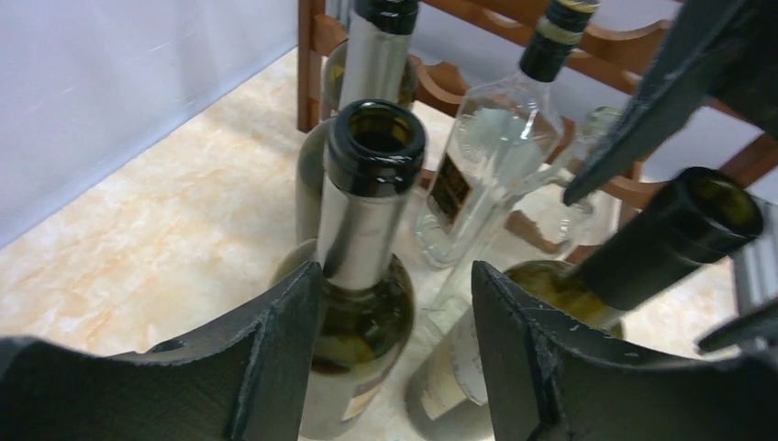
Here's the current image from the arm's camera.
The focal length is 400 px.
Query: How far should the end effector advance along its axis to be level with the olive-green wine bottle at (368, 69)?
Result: 0.088 m along the approach axis.
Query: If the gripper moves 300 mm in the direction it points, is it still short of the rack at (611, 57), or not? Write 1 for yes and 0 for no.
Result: 0
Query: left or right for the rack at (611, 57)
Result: From what I can see, right.
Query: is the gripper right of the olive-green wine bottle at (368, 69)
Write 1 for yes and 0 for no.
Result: 1
